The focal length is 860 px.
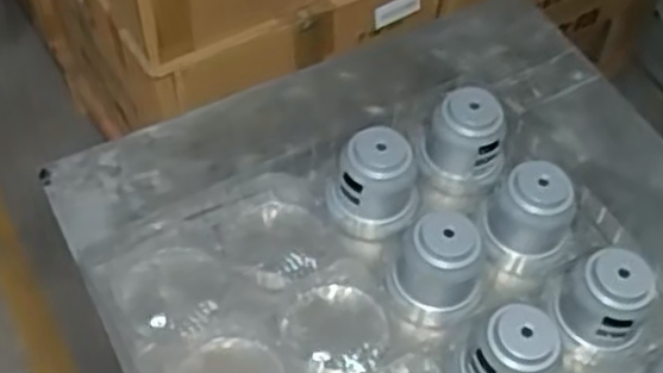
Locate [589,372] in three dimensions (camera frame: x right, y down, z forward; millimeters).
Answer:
(229, 164, 764)

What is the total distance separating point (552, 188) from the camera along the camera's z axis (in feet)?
2.58

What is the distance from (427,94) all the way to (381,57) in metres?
0.12

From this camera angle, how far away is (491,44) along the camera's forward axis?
1026mm

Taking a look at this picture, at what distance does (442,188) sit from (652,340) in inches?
9.56

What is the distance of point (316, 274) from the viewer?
80.6cm

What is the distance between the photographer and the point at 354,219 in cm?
84.0

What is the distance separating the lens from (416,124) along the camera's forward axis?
0.93m

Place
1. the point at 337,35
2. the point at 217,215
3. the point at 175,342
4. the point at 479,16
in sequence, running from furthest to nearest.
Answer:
the point at 337,35 > the point at 479,16 > the point at 217,215 > the point at 175,342

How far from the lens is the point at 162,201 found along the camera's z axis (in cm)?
86.2

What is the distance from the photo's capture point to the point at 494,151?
871 millimetres

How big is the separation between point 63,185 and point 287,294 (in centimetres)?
27.0

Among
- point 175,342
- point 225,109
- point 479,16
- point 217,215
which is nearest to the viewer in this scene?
point 175,342

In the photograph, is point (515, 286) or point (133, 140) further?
point (133, 140)

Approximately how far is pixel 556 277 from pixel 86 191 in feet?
1.58

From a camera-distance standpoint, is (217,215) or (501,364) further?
(217,215)

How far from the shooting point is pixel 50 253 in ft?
5.59

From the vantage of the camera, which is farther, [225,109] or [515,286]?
[225,109]

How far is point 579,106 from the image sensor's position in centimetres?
97.8

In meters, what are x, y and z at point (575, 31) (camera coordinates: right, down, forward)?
(0.509, -0.323, 1.805)

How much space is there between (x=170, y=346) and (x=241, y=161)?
0.21m

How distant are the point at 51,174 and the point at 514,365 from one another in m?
0.51

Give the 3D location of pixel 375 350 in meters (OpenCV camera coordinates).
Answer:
(0.040, 0.148, 0.776)
